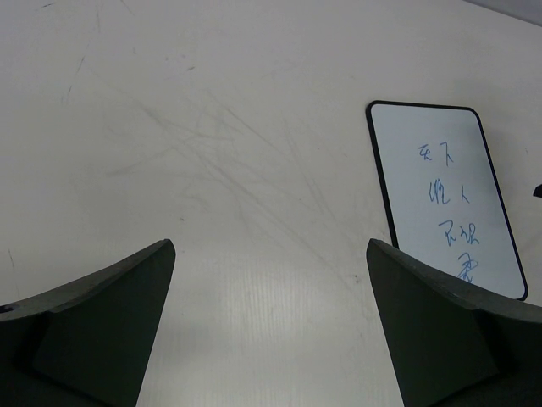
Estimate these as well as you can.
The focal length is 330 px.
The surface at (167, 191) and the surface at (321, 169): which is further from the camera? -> the surface at (321, 169)
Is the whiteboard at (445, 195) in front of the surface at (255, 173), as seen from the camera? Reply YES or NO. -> NO
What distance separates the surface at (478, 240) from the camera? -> about 18.0 inches
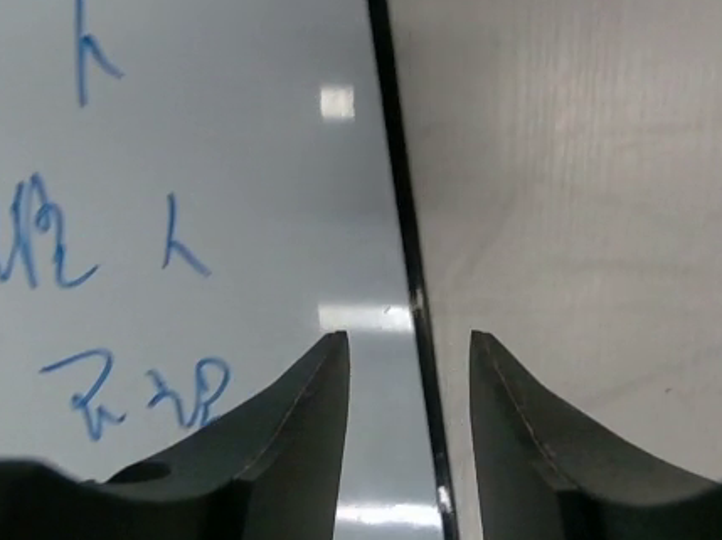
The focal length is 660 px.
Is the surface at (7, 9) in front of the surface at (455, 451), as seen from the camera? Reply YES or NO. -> YES
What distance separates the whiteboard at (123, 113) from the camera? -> about 8.0 inches
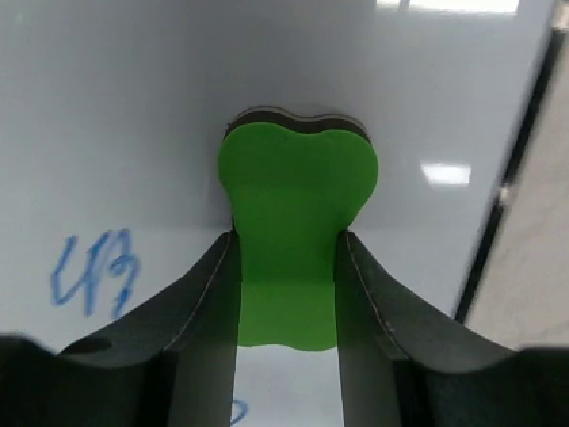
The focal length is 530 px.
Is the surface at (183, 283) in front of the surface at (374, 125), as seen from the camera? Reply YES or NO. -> YES
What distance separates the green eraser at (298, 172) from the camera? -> about 5.7 inches
